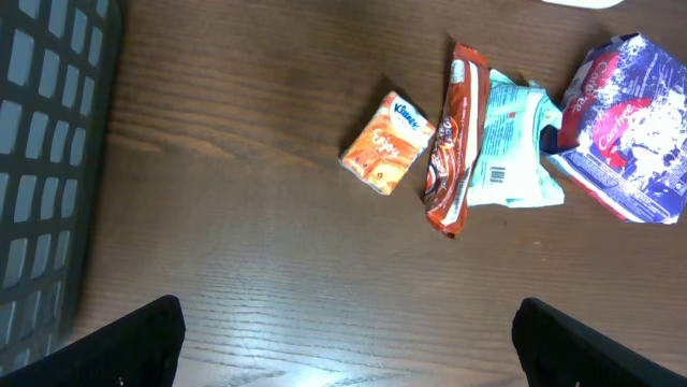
Length of the straight line joining the point at [190, 281] and the point at [214, 230]?
A. 0.09 metres B. 0.05 metres
=> B. 0.05 metres
I want to know how far the point at [214, 230] is from the camera.
A. 0.30 metres B. 0.21 metres
=> A. 0.30 metres
Compute the depth of the point at [190, 281] in camera coordinates.
A. 0.08 metres B. 0.04 metres C. 0.30 metres D. 0.15 metres
=> C. 0.30 metres
Please report the distance between the lens and the point at [55, 219].
A. 0.22 metres B. 0.15 metres
=> A. 0.22 metres
